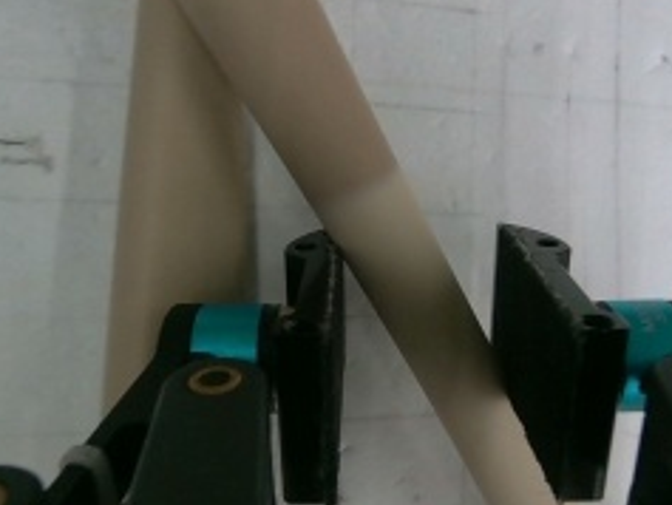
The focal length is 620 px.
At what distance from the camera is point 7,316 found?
10.3cm

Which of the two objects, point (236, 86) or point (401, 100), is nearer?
point (236, 86)

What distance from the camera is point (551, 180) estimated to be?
0.123 metres

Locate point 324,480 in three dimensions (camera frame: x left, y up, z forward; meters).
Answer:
(0.001, -0.027, 0.073)

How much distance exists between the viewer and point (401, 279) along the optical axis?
0.087m

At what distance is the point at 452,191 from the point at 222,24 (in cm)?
5.5

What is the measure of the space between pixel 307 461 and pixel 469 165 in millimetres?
69

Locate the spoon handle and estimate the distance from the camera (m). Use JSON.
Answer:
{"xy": [381, 234], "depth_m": 0.086}

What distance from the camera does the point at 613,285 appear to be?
0.127 metres

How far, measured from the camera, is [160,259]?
0.302 feet

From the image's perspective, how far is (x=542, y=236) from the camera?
0.091 m

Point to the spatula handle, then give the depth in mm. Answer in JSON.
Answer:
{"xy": [185, 188], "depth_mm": 92}

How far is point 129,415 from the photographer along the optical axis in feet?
0.221

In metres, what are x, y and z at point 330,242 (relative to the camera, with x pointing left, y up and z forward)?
(0.001, 0.001, 0.089)

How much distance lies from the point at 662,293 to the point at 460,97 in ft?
0.201

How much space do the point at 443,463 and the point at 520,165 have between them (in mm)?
61

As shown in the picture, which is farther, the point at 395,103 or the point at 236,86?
the point at 395,103

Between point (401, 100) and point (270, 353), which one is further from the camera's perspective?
point (401, 100)

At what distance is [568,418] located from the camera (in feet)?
0.229
